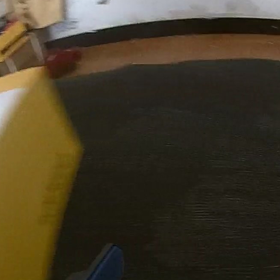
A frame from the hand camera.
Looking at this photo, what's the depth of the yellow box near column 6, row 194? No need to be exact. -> 17 centimetres
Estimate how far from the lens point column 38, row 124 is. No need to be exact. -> 22 centimetres
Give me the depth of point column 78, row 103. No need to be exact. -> 36 centimetres
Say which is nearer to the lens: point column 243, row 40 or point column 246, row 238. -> point column 246, row 238
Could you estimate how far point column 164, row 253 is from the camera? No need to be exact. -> 19 centimetres
